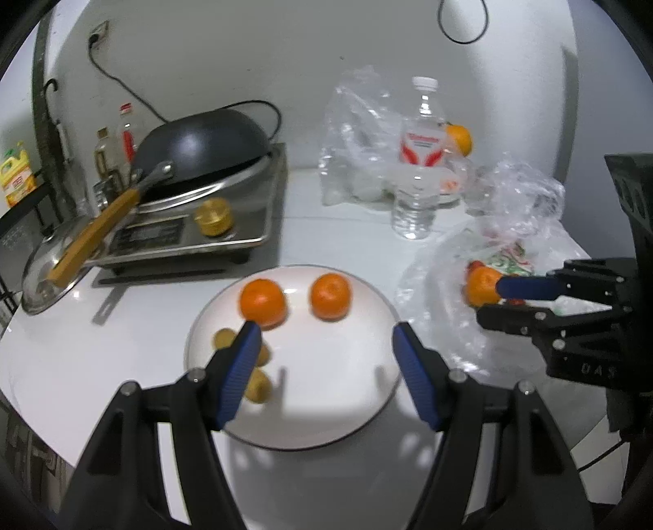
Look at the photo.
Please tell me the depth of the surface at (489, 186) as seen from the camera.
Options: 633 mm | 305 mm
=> 305 mm
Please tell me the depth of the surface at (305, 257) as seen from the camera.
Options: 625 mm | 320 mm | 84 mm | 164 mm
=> 320 mm
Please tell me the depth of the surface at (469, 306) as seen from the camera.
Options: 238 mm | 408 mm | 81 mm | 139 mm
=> 238 mm
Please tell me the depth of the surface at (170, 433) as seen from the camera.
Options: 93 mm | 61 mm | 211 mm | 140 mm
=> 140 mm
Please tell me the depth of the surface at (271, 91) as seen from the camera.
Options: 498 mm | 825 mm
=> 498 mm
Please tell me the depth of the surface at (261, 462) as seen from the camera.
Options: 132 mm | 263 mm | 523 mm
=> 132 mm
